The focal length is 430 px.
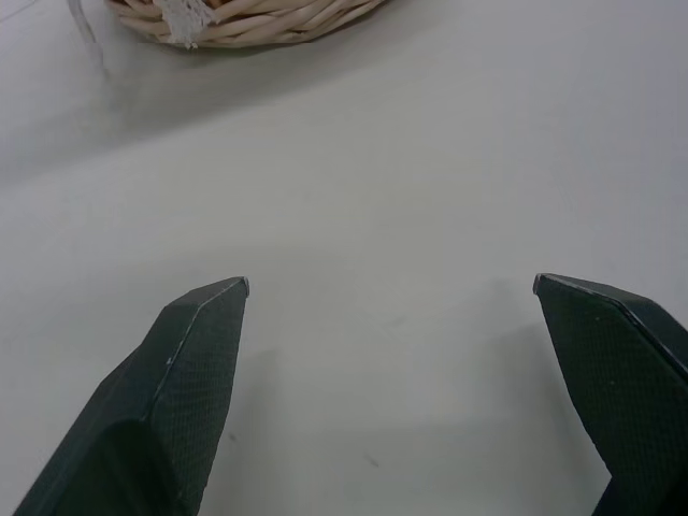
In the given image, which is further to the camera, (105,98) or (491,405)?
(105,98)

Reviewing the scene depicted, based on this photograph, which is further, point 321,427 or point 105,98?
point 105,98

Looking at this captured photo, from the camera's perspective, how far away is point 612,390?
2.83 inches

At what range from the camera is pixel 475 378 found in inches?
4.03

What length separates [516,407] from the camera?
0.095m

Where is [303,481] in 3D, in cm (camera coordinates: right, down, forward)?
(-0.9, 4.9, 9.4)

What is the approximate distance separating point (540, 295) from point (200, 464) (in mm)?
78

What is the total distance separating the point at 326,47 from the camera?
0.209m

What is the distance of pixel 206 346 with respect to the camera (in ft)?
0.246

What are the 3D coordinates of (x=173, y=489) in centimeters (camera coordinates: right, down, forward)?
(-2.5, 3.4, 6.2)

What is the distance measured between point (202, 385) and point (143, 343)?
0.012 m

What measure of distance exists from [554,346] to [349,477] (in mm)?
54

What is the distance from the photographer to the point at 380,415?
101 millimetres

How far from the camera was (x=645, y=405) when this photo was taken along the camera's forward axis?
0.210ft

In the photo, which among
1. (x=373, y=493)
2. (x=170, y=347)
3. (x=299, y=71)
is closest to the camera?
(x=170, y=347)

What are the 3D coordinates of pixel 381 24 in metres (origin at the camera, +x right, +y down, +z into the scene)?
(0.019, -0.120, 0.214)

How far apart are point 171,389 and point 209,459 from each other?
2.1 centimetres

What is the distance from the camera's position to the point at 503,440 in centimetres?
9.3

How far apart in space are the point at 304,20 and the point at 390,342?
15.6 cm

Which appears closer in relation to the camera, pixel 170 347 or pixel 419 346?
pixel 170 347

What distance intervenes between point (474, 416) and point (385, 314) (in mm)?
35

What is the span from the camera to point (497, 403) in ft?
0.320

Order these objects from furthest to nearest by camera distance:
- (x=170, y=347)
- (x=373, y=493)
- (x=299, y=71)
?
(x=299, y=71)
(x=373, y=493)
(x=170, y=347)
